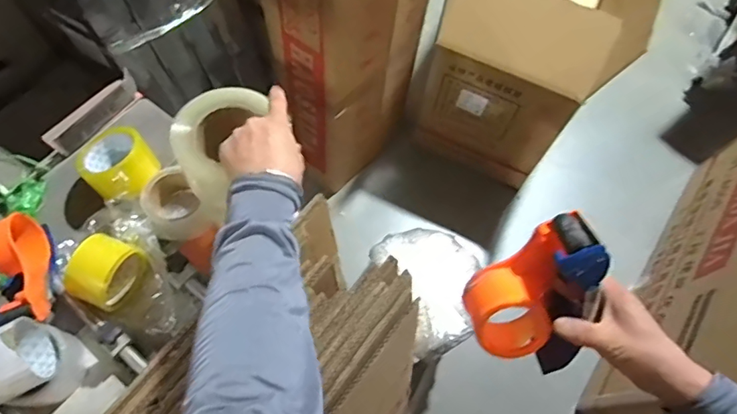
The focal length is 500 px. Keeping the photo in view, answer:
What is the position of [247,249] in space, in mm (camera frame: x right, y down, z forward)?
(-105, 37, 428)

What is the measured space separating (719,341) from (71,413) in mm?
1536

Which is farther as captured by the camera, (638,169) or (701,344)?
(638,169)

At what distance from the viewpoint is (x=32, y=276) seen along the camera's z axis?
0.63 meters

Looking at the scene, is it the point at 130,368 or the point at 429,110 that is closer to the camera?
the point at 130,368

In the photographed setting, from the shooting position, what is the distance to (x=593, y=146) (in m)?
1.97

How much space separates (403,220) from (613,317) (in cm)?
115.6

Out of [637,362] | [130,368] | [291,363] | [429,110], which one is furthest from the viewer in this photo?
[429,110]

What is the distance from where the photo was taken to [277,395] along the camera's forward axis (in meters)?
0.35

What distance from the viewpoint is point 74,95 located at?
101.2cm

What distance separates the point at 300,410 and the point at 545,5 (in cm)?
125.0

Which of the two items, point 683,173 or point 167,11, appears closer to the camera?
point 167,11

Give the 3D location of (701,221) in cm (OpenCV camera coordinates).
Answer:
(97.7, 4.3, 150.5)

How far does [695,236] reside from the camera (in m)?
1.48

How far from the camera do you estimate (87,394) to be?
0.65m

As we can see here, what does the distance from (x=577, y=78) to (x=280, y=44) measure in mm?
753

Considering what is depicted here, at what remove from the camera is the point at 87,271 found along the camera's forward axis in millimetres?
630

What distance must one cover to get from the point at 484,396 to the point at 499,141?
0.78 m

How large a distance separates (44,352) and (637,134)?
1.98 m

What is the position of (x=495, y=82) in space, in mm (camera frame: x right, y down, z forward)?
(346, -339, 1383)

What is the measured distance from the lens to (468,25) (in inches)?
52.15

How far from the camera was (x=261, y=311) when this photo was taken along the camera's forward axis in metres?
0.40

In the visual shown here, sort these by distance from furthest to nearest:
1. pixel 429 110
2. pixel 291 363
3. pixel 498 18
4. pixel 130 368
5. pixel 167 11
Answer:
pixel 429 110 → pixel 498 18 → pixel 167 11 → pixel 130 368 → pixel 291 363
